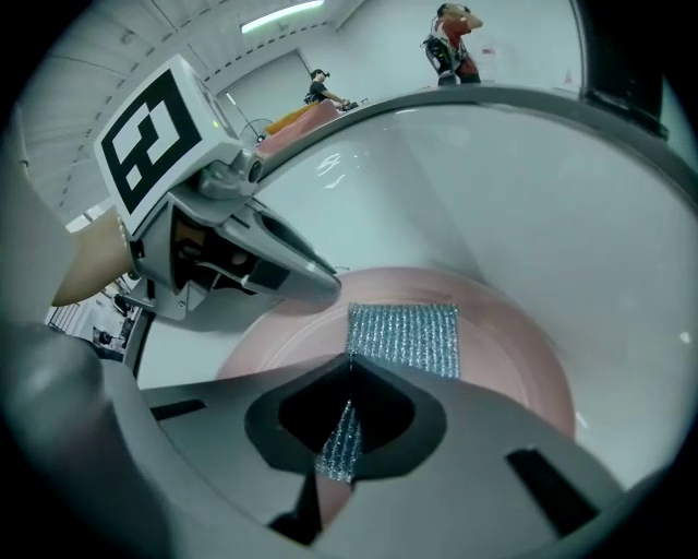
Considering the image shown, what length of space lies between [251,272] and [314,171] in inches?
5.24

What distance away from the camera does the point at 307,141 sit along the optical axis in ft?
0.499

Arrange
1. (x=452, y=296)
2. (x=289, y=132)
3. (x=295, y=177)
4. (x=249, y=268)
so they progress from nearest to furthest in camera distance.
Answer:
(x=249, y=268) → (x=452, y=296) → (x=295, y=177) → (x=289, y=132)

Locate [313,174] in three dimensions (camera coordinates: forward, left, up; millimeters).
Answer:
(162, 40, 112)

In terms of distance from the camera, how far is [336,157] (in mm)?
160

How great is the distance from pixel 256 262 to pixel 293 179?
120 millimetres

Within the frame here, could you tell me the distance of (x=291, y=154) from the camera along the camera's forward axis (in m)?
0.158

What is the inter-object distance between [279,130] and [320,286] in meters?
1.222

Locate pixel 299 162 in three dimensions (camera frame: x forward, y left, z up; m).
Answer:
(0.162, 0.058, 0.131)

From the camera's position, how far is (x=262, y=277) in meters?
0.098

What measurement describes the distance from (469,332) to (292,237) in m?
0.166

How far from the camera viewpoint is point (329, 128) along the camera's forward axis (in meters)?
0.147

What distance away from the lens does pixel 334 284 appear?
12.7 centimetres

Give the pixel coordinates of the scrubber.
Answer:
[406,339]

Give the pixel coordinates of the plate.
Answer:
(517, 351)

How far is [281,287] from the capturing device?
10.6 cm

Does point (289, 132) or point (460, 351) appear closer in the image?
point (460, 351)

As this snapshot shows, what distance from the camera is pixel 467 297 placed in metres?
0.115
